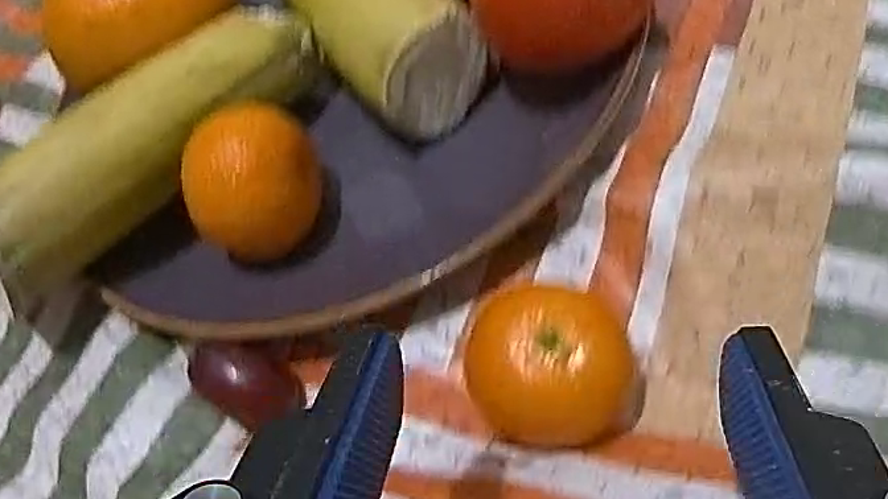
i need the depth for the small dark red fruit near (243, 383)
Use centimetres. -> About 16.8 cm.
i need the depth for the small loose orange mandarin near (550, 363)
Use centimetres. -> About 15.3 cm.
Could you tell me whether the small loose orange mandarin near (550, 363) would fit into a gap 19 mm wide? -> No.
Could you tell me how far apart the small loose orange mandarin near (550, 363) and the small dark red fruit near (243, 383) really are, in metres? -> About 0.071 m.
